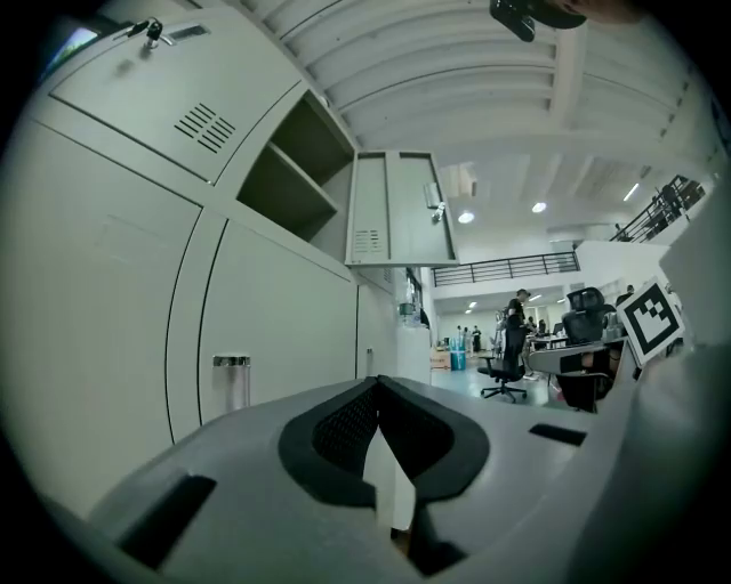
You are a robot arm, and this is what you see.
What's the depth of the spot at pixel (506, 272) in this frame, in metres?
around 5.172 metres
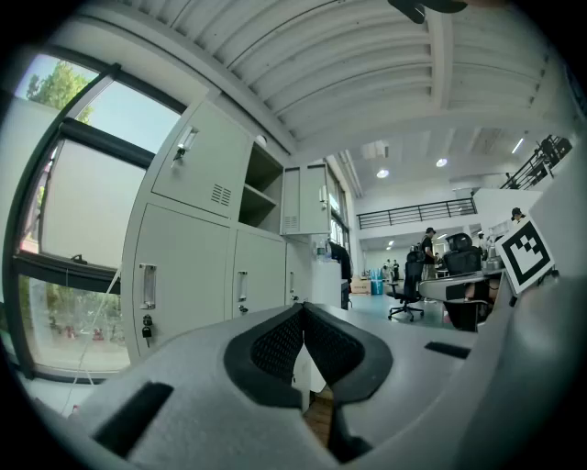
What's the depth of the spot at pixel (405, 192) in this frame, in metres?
around 5.190 metres
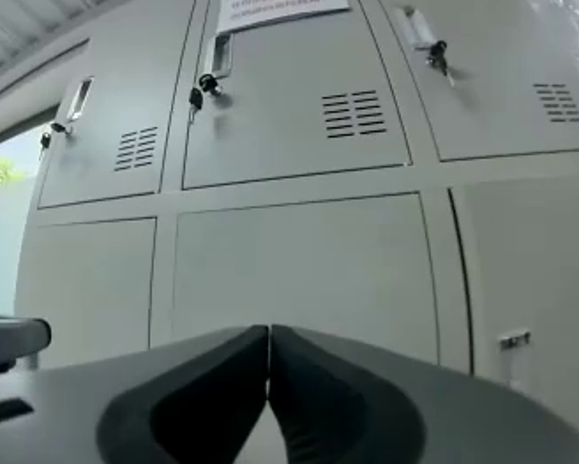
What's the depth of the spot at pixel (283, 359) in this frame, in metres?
around 0.100 metres
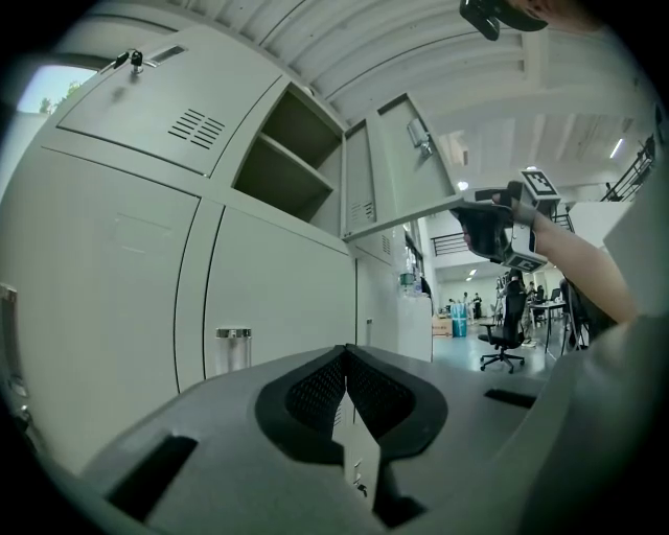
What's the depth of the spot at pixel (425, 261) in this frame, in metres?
around 4.995 metres
